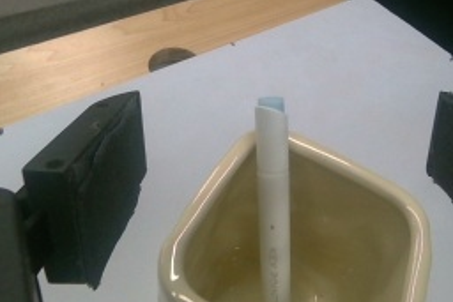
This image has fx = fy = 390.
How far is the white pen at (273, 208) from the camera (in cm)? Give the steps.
True size: about 1.2 cm
Edges: (260, 209), (290, 208)
Size in pixels = sqrt((290 - 260)^2 + (209 - 208)^2) = 30 px
Depth = focal length * true size / size in pixels = 390 * 1.2 / 30 = 15.6 cm
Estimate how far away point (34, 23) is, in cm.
139.5
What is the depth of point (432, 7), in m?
1.002
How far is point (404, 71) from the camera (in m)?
0.374
